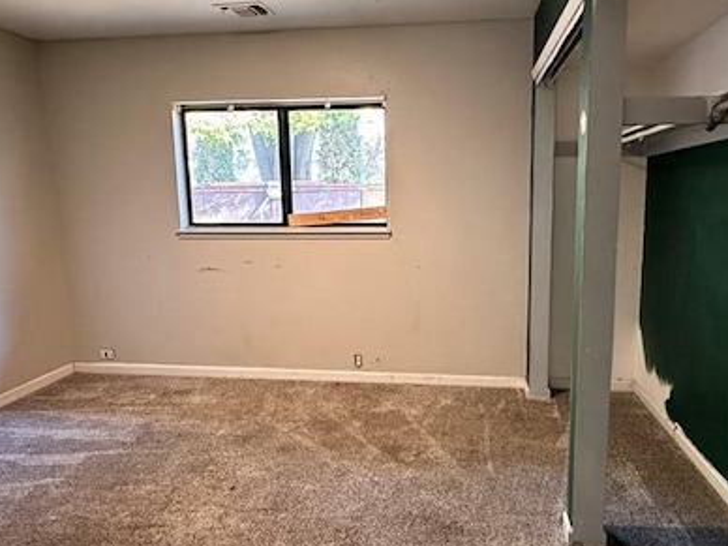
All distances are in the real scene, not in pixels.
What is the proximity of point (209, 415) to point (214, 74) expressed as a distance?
2.34 meters

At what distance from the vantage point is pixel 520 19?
3037 millimetres

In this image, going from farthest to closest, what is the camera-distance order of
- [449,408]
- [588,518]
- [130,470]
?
[449,408], [130,470], [588,518]

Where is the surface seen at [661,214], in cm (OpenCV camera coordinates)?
(185, -36, 280)

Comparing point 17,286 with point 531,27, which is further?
point 17,286

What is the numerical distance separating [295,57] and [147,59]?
1.09 metres

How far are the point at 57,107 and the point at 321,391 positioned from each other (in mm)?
2849

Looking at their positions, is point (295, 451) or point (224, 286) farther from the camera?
point (224, 286)

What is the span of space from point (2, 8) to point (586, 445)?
400cm

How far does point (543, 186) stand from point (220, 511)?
8.22 ft

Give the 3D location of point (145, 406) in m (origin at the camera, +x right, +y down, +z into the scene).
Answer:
(-1.41, 0.87, 3.47)

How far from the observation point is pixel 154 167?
377 centimetres

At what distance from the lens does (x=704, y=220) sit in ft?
7.45

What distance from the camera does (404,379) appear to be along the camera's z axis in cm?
361

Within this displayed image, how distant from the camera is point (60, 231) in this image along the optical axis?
158 inches

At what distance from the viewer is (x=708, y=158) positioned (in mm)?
2223

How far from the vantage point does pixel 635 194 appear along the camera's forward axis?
10.1 feet

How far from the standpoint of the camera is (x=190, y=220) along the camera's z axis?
3.92 metres

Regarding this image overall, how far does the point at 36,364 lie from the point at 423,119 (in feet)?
10.9

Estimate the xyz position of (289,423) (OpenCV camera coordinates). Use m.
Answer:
(-0.43, 0.91, 3.10)

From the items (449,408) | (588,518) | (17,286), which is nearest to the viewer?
(588,518)

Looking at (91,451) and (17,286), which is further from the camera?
(17,286)

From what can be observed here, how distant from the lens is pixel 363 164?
3533 mm
